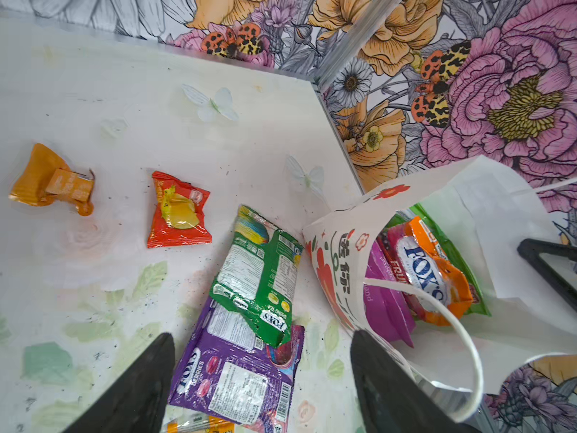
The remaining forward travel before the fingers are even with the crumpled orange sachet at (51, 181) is 20.6 cm.
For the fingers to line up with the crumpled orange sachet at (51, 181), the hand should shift 25.2 cm left.
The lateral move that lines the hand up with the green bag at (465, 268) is 23.4 cm right.
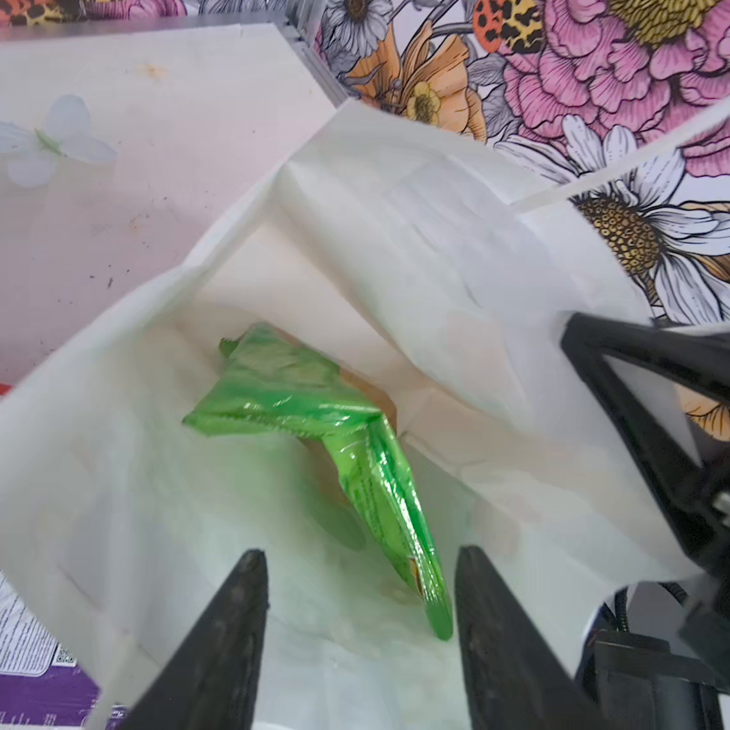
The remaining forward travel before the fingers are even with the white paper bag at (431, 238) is 11.1 cm.
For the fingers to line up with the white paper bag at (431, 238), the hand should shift 2.6 cm right.
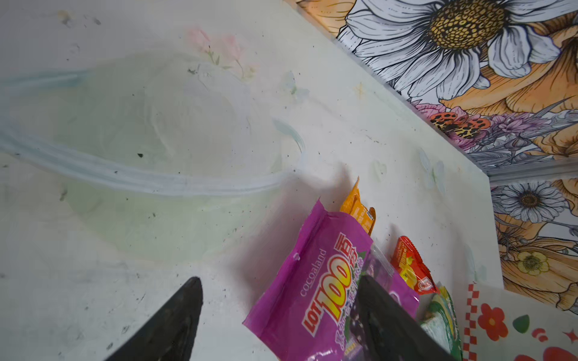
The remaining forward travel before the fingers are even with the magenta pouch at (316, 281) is 5.1 cm.
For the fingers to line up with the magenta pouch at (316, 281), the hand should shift 2.8 cm right.
